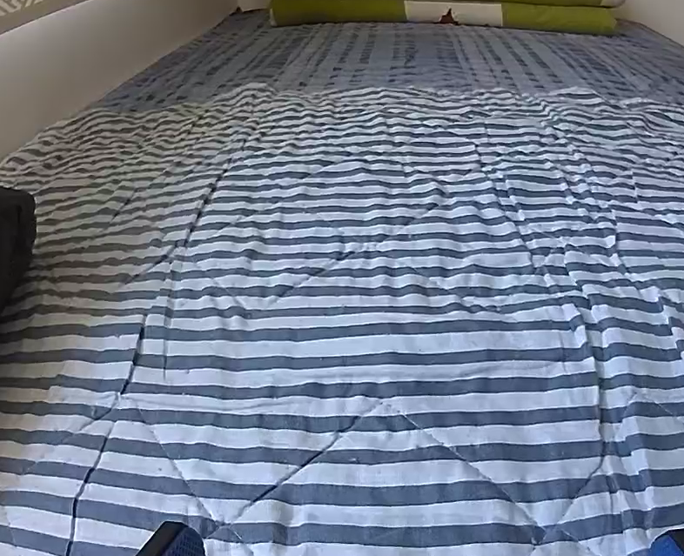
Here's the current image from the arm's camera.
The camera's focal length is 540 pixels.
Not the pixel distance, the real one: how far is the spot at (412, 452) from the spot at (552, 231)?
The vector from the spot at (412, 452) to the spot at (552, 231) has a length of 24.5 centimeters.
The spot at (525, 411) is how far from the camera?
The spot at (525, 411) is at a depth of 27.5 centimeters.
The spot at (120, 539) from the spot at (525, 411), distance?
The distance from the spot at (120, 539) to the spot at (525, 411) is 22.9 centimeters.
what is distance of the spot at (71, 408) to the camera
The range from the camera to the spot at (71, 408) is 31.0 centimeters.
Which is nearer to the camera, would you say: the spot at (552, 231) or the spot at (398, 157)?
Of the two, the spot at (552, 231) and the spot at (398, 157), the one nearest the camera is the spot at (552, 231).
The spot at (412, 452) is how far from the camera?
Seen from the camera, the spot at (412, 452) lies at a depth of 26.1 centimeters.
Determine whether the spot at (306, 259) or the spot at (120, 539) is closer to the camera.
Of the spot at (306, 259) and the spot at (120, 539), the one in front from the camera's view is the spot at (120, 539).
